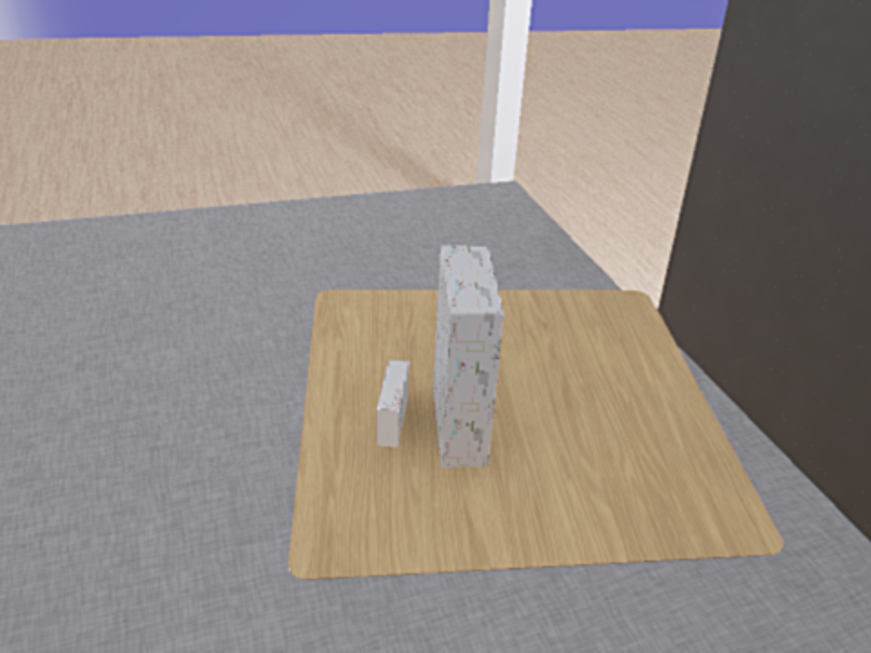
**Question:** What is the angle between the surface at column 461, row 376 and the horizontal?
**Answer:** 90°

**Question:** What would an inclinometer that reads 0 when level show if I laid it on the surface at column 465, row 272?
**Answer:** 0°

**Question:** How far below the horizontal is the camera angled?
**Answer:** 34°

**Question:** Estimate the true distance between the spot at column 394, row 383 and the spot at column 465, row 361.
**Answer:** 0.092 m

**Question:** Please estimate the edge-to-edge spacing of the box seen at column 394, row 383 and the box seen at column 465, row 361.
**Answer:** 0.021 m

